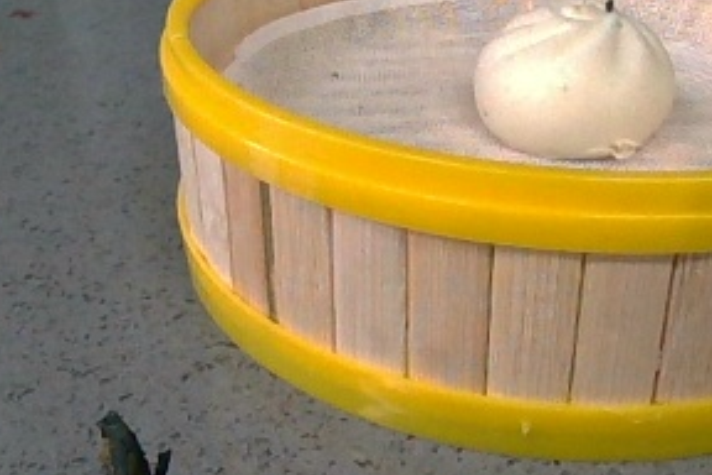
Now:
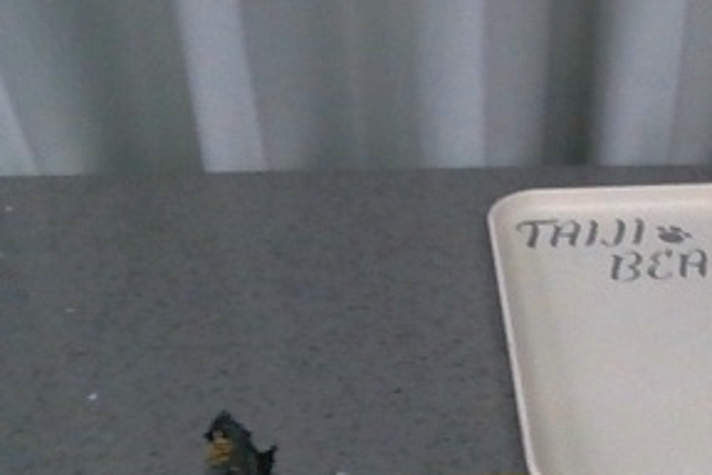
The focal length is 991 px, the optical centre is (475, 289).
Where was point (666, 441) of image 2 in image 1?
hidden
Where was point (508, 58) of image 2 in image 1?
out of view
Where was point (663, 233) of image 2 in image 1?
out of view
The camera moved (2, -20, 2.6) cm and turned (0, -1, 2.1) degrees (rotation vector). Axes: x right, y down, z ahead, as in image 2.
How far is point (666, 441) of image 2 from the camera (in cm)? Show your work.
In image 1: hidden, so can't triangulate
Depth by eye ≈ 44.5 cm
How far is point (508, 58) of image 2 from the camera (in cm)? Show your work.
In image 1: out of view, so can't triangulate
Depth by eye ≈ 63.2 cm
